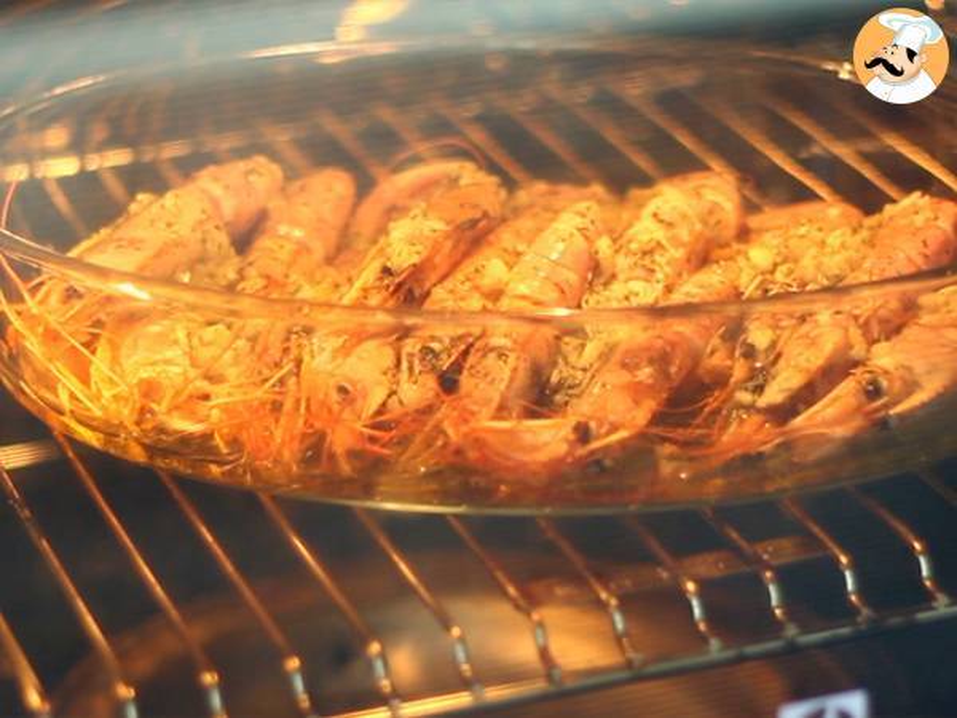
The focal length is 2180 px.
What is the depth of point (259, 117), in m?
0.835
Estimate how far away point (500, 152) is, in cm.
86.7
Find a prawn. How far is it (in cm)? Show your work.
Position in the image: (391, 281)
Opposite edges: (324, 463), (471, 163)
Size in pixels = √((471 - 324)² + (463 - 163)²) = 334 px
Real size ≈ 11.5 cm
Distance from the camera = focal length × real size / size in pixels = 2180 × 11.5 / 334 = 75.1 cm
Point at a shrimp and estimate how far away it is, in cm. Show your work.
Position in the image: (641, 366)
Opposite edges: (508, 471), (846, 206)
Size in pixels = √((846 - 508)² + (471 - 206)²) = 429 px
Real size ≈ 13.8 cm
Distance from the camera = focal length × real size / size in pixels = 2180 × 13.8 / 429 = 70.1 cm
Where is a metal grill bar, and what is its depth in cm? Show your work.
Position in the image: (338, 602)
Opposite edges: (263, 495), (399, 707)
Size in pixels = √((399 - 263)² + (707 - 495)²) = 252 px
Real size ≈ 7.5 cm
Distance from the camera = focal length × real size / size in pixels = 2180 × 7.5 / 252 = 64.9 cm
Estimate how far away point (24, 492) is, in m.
0.709
